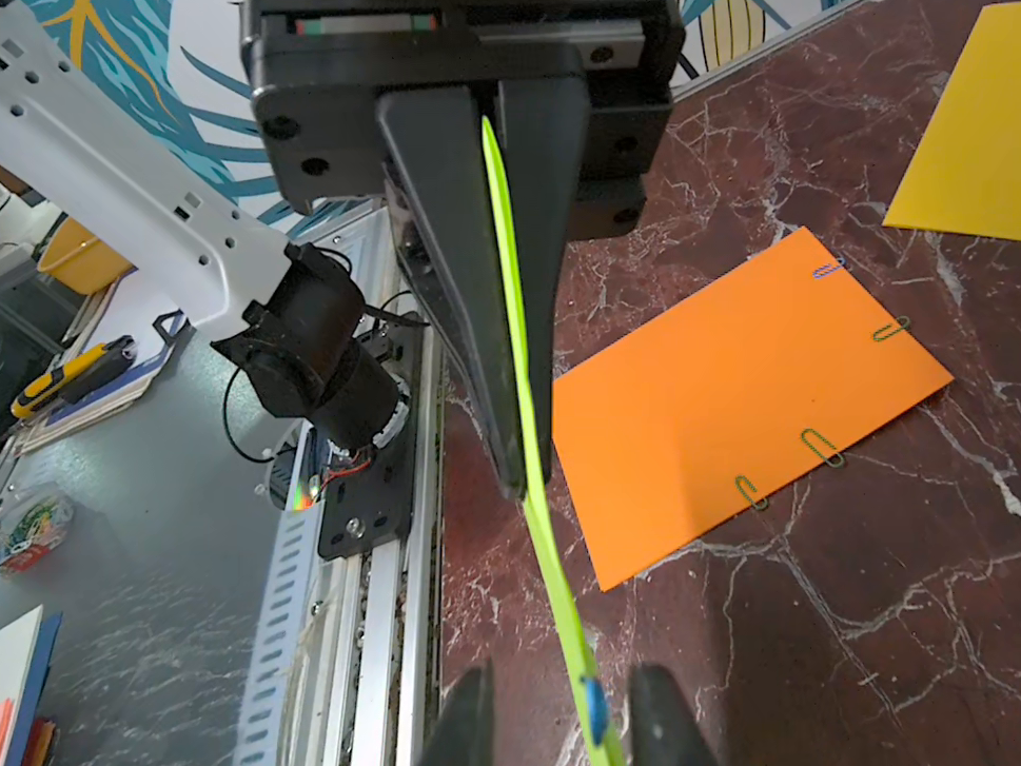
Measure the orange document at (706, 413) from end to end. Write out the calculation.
Real span: about 21.0 cm
Endpoints: (572, 496), (882, 306)
Span in pixels = sqrt((882 - 572)^2 + (496 - 306)^2) = 364 px
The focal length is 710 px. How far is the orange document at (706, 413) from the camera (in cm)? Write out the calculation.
Depth = focal length * real span / span in pixels = 710 * 21.0 / 364 = 41.0 cm
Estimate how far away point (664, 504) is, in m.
0.400
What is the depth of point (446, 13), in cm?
15.8
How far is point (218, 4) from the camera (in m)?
0.647
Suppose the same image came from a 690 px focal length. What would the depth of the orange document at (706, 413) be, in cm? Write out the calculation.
Depth = focal length * real span / span in pixels = 690 * 21.0 / 364 = 39.8 cm
